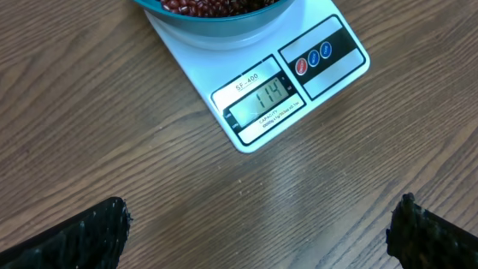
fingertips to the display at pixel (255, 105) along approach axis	15 centimeters
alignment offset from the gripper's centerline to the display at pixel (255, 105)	left 1 centimeter, down 3 centimeters
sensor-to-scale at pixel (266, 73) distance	25 centimeters
